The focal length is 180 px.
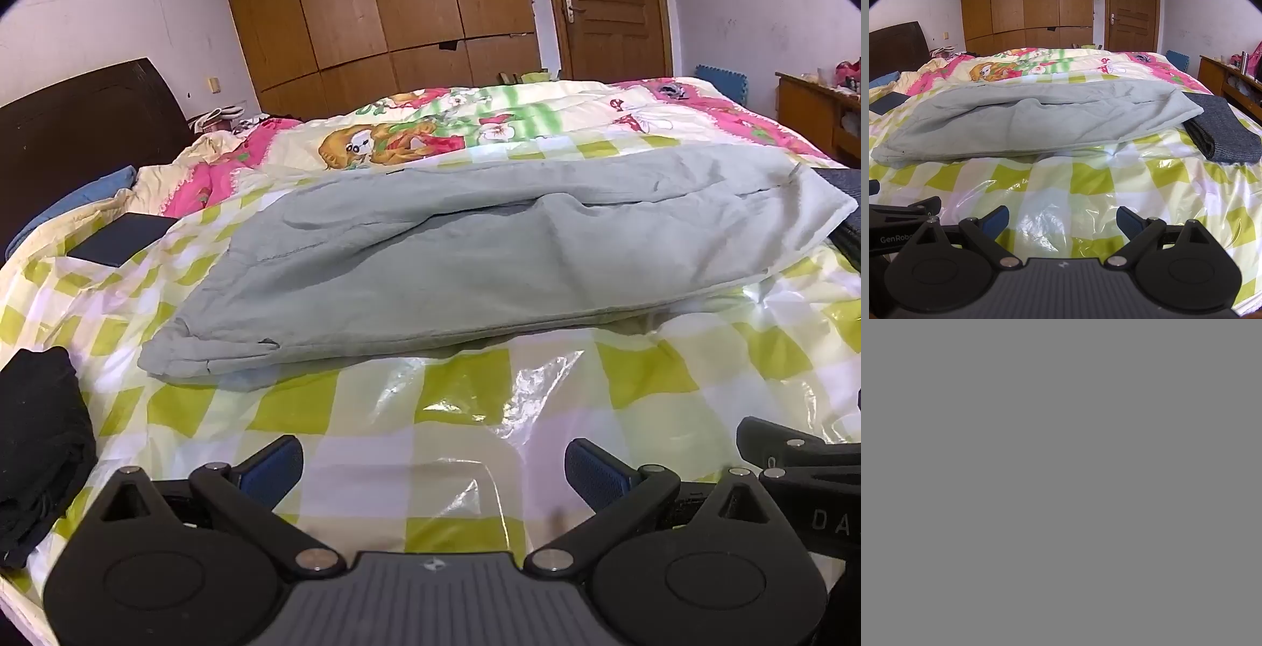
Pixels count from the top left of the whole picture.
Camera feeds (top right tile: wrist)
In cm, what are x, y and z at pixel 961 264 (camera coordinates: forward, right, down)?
(4.8, -3.4, 3.4)

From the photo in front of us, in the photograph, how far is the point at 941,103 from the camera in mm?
409

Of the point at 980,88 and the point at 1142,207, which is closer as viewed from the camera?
the point at 1142,207

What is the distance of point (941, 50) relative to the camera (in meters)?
1.138

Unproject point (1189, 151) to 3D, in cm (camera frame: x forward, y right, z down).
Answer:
(26.3, 22.1, -2.2)

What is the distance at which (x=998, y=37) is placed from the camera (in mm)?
1781

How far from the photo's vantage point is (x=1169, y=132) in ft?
0.994

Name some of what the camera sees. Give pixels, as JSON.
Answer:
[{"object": "folded dark grey garment", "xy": [1222, 127]}]

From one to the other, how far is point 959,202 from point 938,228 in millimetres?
145

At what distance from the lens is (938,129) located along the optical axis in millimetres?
336

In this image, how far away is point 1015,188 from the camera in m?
0.211

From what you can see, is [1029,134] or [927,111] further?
[927,111]

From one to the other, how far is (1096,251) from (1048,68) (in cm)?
66.5

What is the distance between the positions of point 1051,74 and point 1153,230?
0.640m

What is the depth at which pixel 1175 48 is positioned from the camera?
188.6 cm

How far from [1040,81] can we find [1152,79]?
0.422 metres

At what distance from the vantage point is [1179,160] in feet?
0.756
